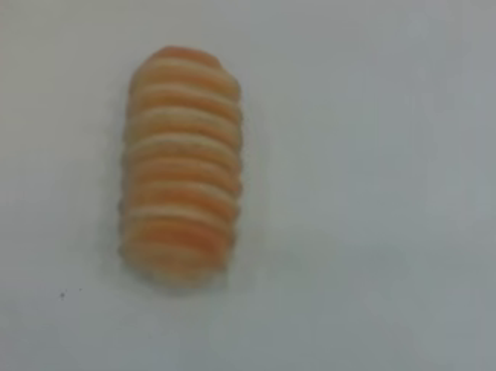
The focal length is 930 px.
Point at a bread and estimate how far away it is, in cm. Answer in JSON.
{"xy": [182, 167], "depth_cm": 46.8}
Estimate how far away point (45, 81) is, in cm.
54.3
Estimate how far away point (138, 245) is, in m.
0.454
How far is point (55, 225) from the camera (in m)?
0.493
